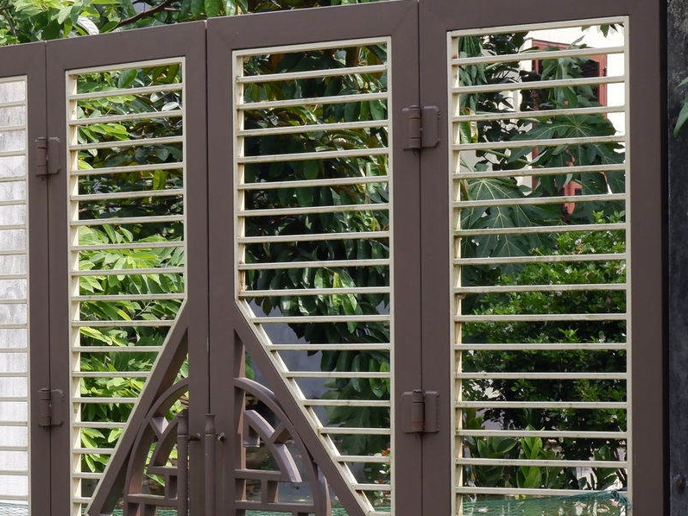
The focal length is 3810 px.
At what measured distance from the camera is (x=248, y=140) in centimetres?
2214

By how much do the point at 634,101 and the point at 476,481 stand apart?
8102mm

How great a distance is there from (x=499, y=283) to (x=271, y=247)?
6.45 ft

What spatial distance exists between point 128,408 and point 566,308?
8.83 ft

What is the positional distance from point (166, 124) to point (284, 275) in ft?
4.71

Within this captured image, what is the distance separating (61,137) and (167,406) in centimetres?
148

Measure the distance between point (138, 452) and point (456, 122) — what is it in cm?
294

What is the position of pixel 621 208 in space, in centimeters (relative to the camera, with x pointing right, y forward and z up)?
(145, 2003, 26)

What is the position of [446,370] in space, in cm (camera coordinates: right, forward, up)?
(45, 1672, -49)

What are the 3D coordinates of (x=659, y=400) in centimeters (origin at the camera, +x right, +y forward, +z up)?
(130, 1571, -59)

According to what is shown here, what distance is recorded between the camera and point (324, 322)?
62.4ft

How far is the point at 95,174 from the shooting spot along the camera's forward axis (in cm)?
2026

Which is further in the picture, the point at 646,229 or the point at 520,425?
the point at 520,425

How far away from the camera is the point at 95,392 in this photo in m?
22.0

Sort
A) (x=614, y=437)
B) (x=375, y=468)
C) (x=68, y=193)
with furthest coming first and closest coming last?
(x=375, y=468), (x=68, y=193), (x=614, y=437)

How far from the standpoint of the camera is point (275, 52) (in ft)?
58.2

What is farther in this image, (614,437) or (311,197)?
(311,197)

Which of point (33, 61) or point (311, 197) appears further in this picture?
point (311, 197)

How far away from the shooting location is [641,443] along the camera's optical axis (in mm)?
15747

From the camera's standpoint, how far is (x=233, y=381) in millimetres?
18017

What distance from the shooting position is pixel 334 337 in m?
25.8

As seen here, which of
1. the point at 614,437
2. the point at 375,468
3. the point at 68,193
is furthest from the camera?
the point at 375,468

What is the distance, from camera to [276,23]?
17741mm
